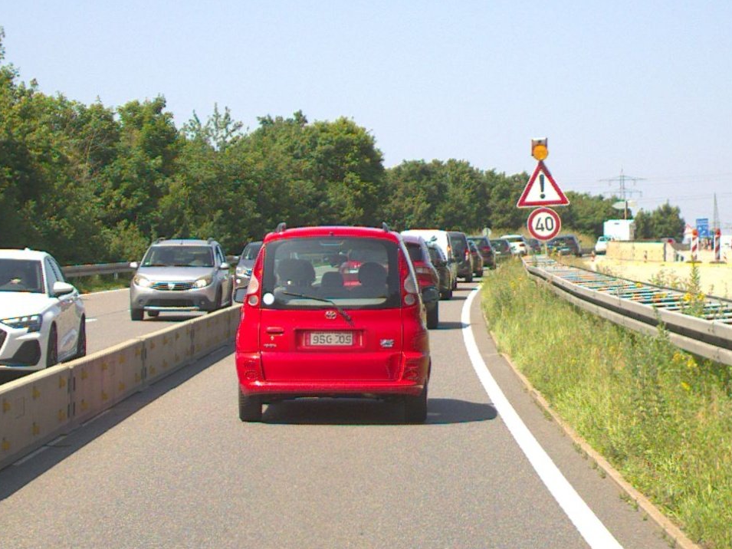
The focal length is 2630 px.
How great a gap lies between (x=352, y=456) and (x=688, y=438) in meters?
2.93

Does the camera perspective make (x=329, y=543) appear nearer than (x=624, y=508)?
Yes

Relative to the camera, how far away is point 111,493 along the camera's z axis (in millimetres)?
15949

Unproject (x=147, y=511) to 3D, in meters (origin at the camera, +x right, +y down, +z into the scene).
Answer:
(-1.25, 1.35, 15.05)

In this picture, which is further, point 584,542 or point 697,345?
point 697,345

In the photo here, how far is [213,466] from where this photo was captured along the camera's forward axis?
17.8 m

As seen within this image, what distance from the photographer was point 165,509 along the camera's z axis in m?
15.0

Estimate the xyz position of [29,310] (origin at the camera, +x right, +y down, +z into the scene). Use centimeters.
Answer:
(-368, 39, 2871)

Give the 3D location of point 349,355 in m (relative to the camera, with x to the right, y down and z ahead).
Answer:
(-0.14, 0.66, 21.47)

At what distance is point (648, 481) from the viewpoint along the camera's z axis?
52.7ft

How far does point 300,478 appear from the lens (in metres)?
17.1

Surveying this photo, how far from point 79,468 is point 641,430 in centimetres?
407

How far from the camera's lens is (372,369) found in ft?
70.4

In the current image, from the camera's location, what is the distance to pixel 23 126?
7756 cm

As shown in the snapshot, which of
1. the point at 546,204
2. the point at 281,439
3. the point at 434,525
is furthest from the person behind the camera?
the point at 546,204

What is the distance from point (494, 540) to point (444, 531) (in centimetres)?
77

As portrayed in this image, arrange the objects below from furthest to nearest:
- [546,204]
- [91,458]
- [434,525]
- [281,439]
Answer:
[546,204]
[281,439]
[91,458]
[434,525]

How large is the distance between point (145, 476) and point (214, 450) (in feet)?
7.30

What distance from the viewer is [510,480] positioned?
1703cm

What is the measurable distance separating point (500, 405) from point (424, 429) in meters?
3.14

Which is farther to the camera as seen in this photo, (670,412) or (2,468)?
(670,412)

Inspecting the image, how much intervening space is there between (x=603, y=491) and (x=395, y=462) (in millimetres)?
2507

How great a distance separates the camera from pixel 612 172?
58.4 m
